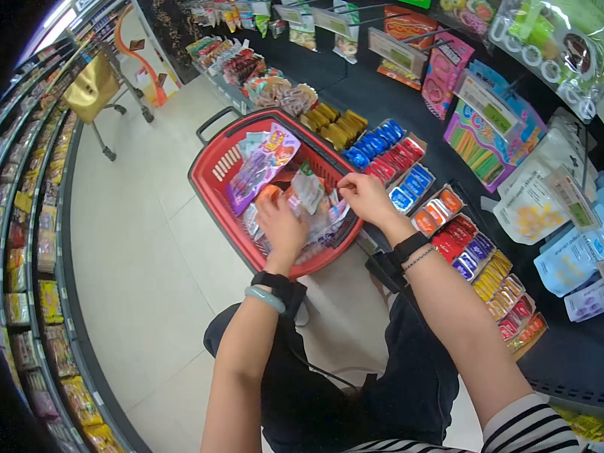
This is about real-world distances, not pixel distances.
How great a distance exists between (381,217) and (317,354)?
55.1cm

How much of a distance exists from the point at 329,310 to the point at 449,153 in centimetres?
65.9

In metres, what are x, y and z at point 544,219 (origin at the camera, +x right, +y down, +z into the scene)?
(0.410, -0.013, 0.232)

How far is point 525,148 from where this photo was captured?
243mm

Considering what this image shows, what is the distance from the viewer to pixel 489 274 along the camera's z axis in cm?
43.5

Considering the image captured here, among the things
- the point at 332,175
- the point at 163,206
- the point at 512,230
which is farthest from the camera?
the point at 163,206

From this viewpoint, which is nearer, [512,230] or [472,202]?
[512,230]

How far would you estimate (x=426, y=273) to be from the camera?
280 millimetres

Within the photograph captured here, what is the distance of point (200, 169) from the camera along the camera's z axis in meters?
0.600

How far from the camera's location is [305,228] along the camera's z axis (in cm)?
42.7

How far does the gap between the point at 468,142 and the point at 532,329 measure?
0.562m

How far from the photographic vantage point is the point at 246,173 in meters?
0.645

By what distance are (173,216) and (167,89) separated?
36.54 inches

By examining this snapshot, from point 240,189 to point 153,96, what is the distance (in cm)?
129.7

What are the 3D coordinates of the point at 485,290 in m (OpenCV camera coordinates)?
(0.450, 0.163, 0.430)

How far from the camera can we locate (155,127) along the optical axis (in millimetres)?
1182

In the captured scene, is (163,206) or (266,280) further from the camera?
(163,206)

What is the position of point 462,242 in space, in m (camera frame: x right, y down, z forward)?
(0.391, 0.039, 0.473)

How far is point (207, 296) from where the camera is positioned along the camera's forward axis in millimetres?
839

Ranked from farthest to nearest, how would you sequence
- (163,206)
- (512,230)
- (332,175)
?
(163,206), (332,175), (512,230)

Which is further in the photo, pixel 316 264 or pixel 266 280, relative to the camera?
pixel 316 264

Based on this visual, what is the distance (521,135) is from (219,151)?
2.404 ft

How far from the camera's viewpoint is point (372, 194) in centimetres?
35.6
